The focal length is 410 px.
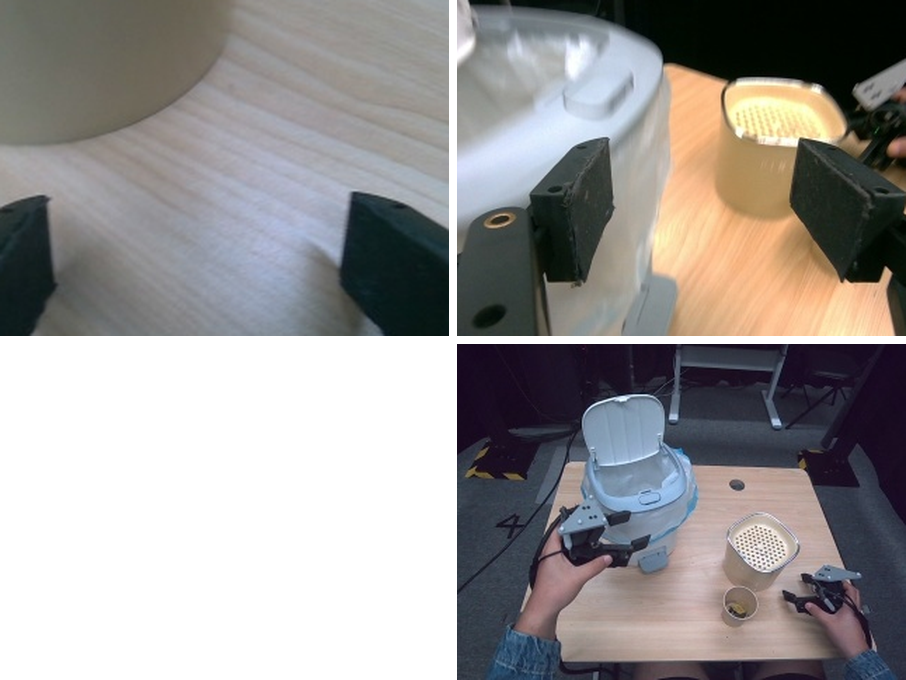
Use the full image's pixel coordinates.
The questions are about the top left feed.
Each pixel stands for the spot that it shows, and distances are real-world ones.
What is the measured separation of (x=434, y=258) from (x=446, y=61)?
0.367 feet

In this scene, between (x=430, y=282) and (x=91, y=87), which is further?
(x=91, y=87)

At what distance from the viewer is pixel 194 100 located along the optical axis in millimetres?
134

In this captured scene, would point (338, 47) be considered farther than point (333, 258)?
Yes

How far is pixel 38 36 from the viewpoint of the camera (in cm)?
8.4

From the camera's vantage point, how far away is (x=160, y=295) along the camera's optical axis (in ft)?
0.32

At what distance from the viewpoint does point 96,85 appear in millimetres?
104

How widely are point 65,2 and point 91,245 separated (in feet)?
0.19

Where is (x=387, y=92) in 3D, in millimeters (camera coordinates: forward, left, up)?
(145, -53, 24)

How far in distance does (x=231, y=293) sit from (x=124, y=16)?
0.07m

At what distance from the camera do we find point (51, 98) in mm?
101

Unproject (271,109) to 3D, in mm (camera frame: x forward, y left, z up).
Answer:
(135, -14, 18)

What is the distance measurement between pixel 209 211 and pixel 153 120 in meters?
0.04

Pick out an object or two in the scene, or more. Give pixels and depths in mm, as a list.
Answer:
- pale rounded wall (47, 49): 88 mm

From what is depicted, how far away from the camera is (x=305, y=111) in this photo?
5.37 inches

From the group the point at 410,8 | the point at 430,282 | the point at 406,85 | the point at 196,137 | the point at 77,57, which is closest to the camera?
the point at 430,282

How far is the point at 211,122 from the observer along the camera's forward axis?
0.13 m

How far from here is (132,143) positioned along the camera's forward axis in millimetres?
122
